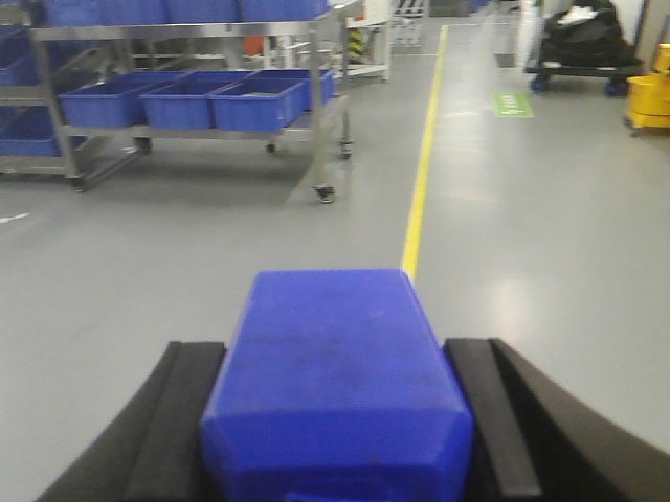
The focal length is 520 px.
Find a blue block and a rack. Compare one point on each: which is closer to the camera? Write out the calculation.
Blue block: pixel (336, 405), depth ≈ 8.1 cm
Rack: pixel (315, 124), depth ≈ 243.0 cm
Comparison: 8.1 < 243.0
Closer to the camera: blue block
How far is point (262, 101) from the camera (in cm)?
238.6
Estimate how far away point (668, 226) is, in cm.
220.6
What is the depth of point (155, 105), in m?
2.514
